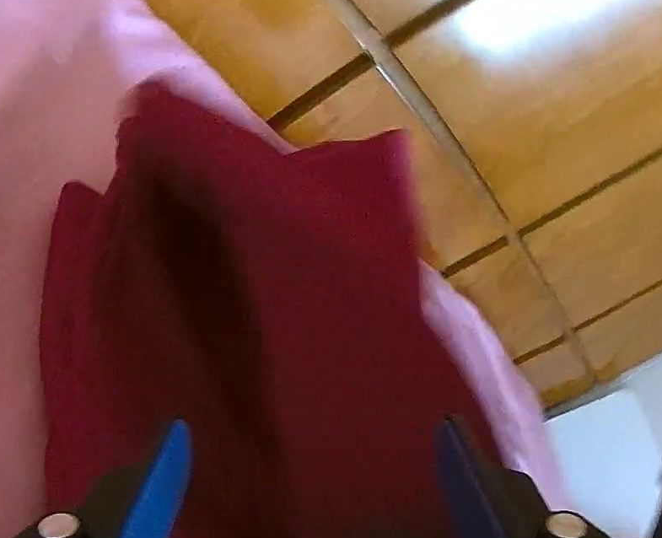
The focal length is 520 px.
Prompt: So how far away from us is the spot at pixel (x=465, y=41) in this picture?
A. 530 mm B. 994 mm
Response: A.

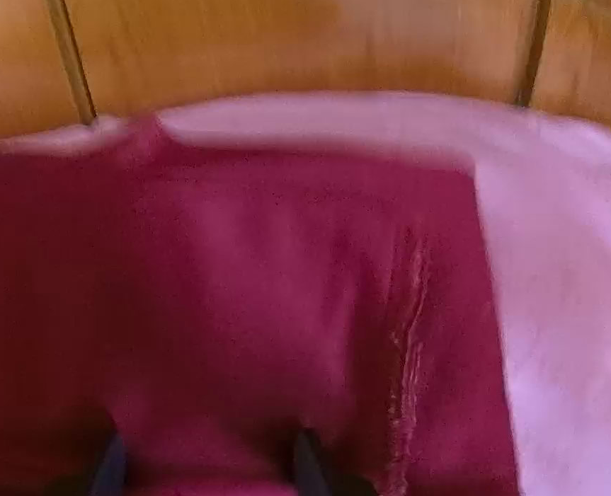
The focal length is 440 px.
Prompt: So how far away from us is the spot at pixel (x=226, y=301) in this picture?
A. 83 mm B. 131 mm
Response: B.

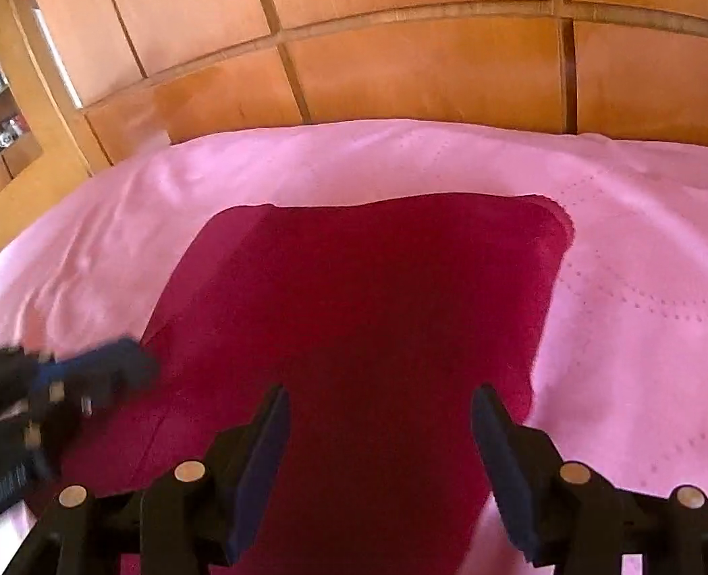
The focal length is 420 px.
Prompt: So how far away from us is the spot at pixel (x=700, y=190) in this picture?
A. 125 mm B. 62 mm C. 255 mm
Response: C.

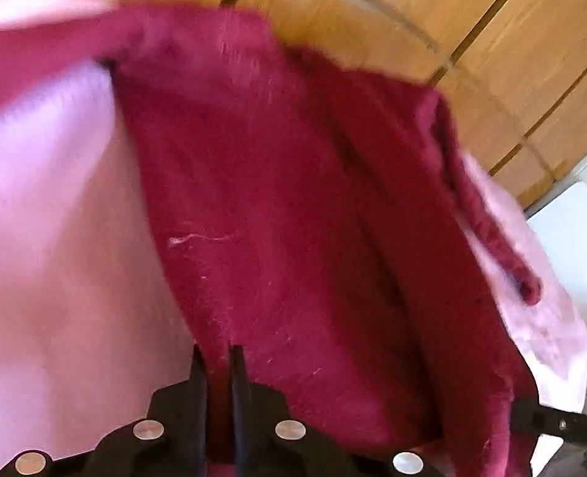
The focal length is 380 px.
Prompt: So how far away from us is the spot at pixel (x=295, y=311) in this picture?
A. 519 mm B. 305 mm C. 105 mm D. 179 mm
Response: D.

